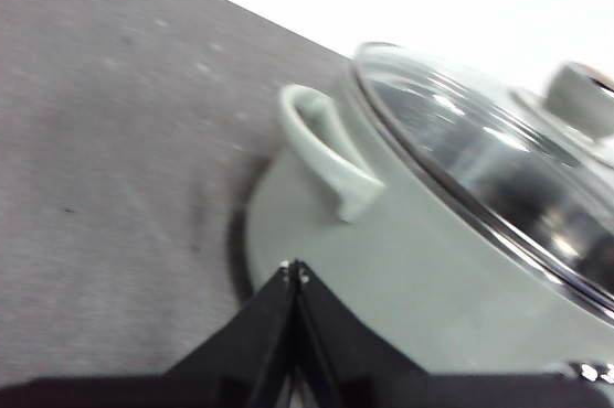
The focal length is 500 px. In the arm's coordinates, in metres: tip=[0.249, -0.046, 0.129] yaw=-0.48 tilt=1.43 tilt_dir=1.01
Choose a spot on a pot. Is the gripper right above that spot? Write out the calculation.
Pot: pixel (461, 204)
Spot straight below the gripper: below the image
Offset right in the image ~ 0.063 m
Offset up in the image ~ 0.057 m
Image right, in the arm's axes = (cos(yaw), sin(yaw)) = (cos(-0.48), sin(-0.48)) = (0.887, -0.462)
Image up, in the arm's axes = (-sin(yaw), cos(yaw)) = (0.462, 0.887)
Move = offset right * image right + offset up * image up = 0.063 * (0.887, -0.462) + 0.057 * (0.462, 0.887) = (0.082, 0.021) m
Goal = tip + move = (0.249, -0.046) + (0.082, 0.021) = (0.331, -0.025) m
Length of the move = sqrt(0.082**2 + 0.021**2) = 0.085 m
Lined up (within 0.02 m)? 0.085 >= 0.02, so no
